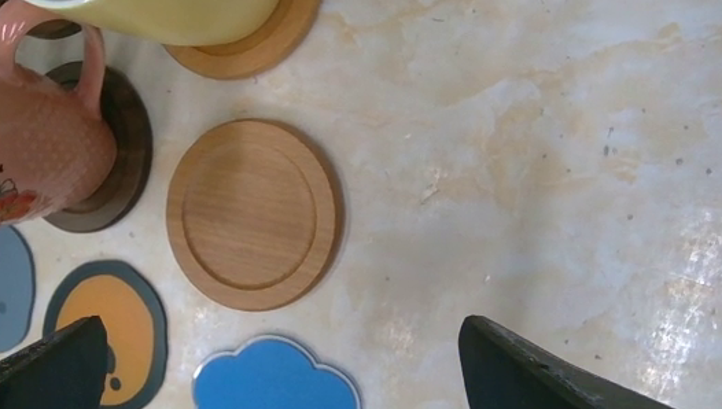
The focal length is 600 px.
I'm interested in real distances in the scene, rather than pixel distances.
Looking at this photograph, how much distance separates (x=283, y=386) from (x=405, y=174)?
0.378ft

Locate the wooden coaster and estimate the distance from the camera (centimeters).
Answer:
(251,214), 27.6 centimeters

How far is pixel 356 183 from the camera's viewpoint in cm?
26.7

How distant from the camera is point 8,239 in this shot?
0.322 m

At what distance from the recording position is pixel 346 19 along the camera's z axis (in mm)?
267

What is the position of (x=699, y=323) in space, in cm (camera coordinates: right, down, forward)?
(12.6, 4.5, 23.2)

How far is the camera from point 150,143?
294 millimetres

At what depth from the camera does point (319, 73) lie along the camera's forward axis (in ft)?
0.888

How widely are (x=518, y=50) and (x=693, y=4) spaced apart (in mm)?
61

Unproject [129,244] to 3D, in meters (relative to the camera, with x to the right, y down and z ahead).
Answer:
(-0.122, 0.021, 0.301)

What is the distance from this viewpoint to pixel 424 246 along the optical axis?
0.260 metres

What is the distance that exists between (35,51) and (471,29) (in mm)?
233

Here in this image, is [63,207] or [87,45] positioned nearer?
[87,45]

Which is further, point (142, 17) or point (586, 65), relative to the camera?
point (586, 65)

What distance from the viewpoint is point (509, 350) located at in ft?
0.391

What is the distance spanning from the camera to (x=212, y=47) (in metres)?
0.276

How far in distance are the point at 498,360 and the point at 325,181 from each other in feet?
0.501

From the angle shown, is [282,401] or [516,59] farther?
[282,401]
